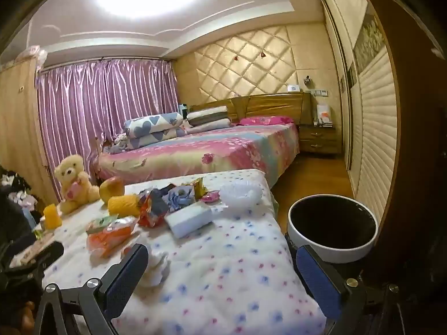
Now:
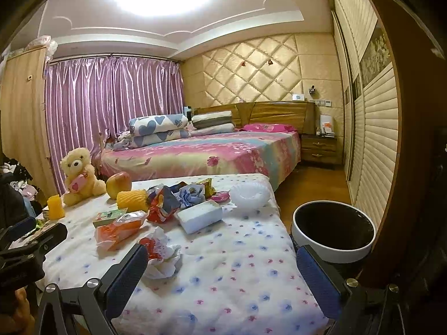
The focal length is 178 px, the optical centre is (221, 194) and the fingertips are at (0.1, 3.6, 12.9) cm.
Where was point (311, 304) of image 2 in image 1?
[305, 313]
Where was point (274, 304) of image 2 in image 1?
[263, 314]
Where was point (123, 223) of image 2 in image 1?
[113, 230]
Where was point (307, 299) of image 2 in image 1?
[301, 307]
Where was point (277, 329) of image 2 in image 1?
out of view
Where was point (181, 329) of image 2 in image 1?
out of view
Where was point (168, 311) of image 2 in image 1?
[155, 320]
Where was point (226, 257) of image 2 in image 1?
[215, 263]
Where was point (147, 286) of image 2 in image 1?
[136, 294]
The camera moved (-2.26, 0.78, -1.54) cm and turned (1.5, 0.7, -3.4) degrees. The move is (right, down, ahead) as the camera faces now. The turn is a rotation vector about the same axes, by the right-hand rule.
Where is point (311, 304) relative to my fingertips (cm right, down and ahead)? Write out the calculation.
Match in image 1: (305, 313)
Lens distortion: too large to triangulate
Depth by eye ≈ 14.5 cm
Right of the camera ≈ 9.7 cm
Down from the camera ≈ 11.9 cm
From the fingertips = (right, down, depth) - fingertips = (9.7, 11.9, 14.5) - (0.1, 3.6, 12.9) = (9.6, 8.3, 1.6) cm
Would the fingertips close on that exact spot? no
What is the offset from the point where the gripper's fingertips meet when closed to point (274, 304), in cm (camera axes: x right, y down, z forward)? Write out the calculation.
Match in image 1: (263, 314)
Lens distortion: too large to triangulate
Depth by eye ≈ 15.5 cm
Right of the camera ≈ 5.6 cm
Down from the camera ≈ 11.6 cm
From the fingertips = (right, down, depth) - fingertips = (5.6, 11.6, 15.5) - (0.1, 3.6, 12.9) = (5.5, 8.0, 2.6) cm
Would the fingertips close on that exact spot? no
